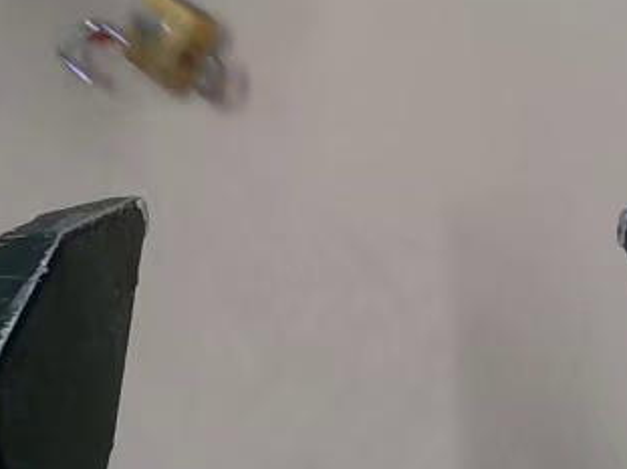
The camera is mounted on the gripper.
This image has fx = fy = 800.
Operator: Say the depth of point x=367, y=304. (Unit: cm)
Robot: Approximately 18.4cm.
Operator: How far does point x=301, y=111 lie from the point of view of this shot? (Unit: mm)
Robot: Approximately 203mm.
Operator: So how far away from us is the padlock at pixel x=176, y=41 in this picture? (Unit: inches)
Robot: Approximately 8.3in.
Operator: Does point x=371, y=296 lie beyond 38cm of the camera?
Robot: No.
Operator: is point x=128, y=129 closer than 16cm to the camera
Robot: No.
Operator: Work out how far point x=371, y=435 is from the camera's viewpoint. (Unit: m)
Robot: Approximately 0.175m.
